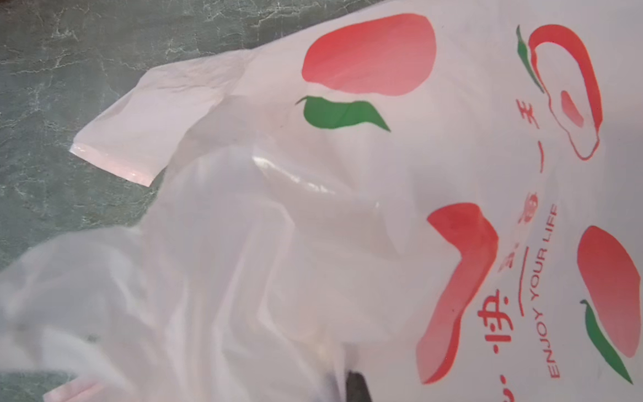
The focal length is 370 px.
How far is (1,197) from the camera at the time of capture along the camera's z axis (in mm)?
364

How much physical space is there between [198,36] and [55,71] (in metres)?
0.156

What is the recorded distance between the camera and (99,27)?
363 mm

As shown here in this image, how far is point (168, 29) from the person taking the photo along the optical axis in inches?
13.44

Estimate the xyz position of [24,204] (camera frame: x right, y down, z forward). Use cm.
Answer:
(-27.6, 0.3, 35.6)

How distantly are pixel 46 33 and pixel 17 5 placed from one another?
0.186 feet

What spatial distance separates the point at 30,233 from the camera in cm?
35.0

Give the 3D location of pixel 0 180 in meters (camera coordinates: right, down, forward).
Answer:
(-0.308, -0.019, 0.368)

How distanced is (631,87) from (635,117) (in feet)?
0.059

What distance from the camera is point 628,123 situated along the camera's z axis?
0.218 meters

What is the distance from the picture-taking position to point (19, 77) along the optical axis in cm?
38.0

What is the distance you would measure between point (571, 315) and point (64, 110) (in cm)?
43.7

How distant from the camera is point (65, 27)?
0.374 metres

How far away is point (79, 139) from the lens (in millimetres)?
313

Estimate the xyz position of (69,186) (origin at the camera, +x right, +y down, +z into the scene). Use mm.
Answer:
(-229, -13, 346)

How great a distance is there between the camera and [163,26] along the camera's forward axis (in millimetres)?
343
